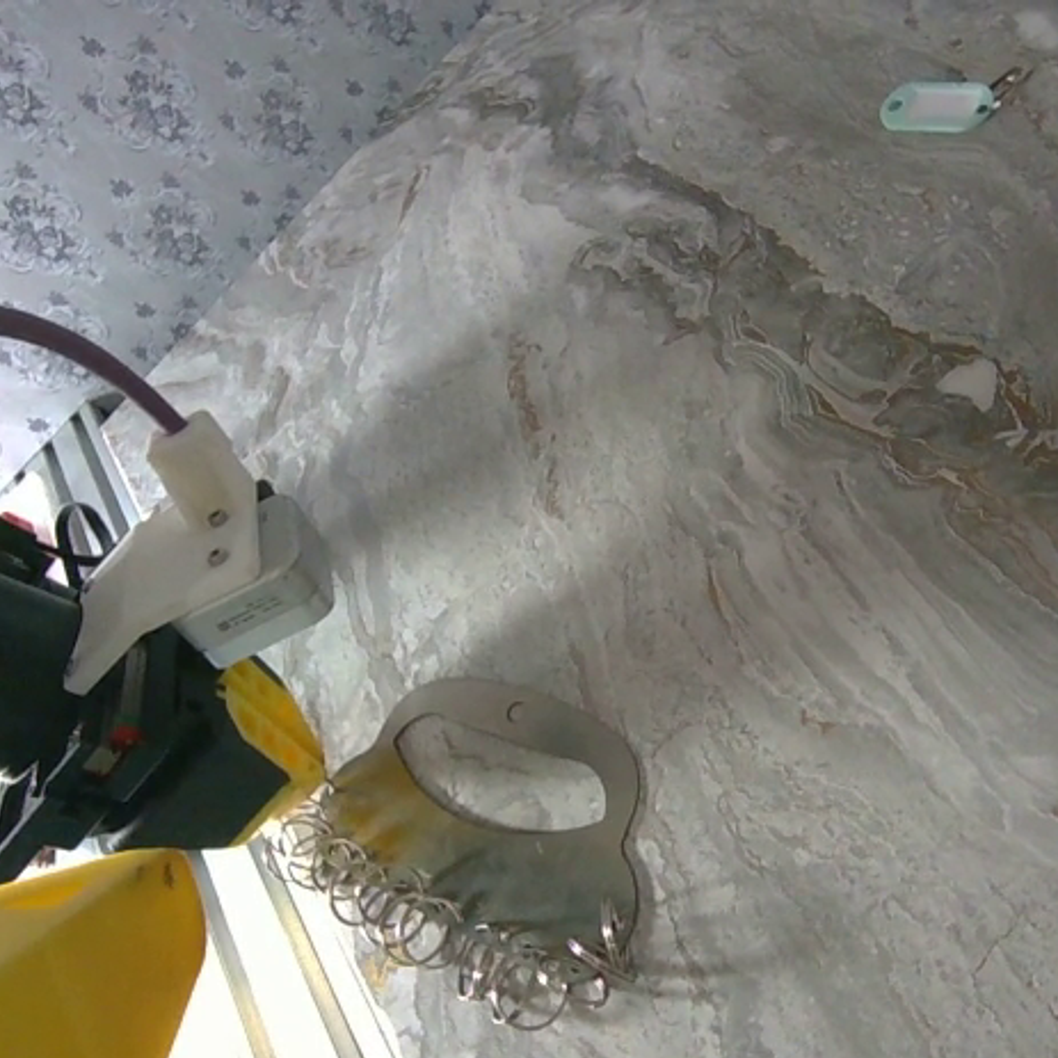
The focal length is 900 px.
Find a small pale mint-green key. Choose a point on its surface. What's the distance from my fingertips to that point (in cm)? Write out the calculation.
Where the fingertips would meet: pixel (643, 887), depth ≈ 9.3 cm
Small pale mint-green key: pixel (928, 103), depth ≈ 37.2 cm
Ahead = object depth - fingertip depth = 37.2 - 9.3 = 27.9 cm
Right of the fingertips ≈ 12.3 cm
Down from the fingertips ≈ -22.2 cm
Total distance = √(ahead² + right² + down²) = √(27.9² + 12.3² + (-22.2)²) = 37.7 cm
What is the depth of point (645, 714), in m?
0.30
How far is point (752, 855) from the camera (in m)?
0.26
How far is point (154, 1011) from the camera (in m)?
0.09
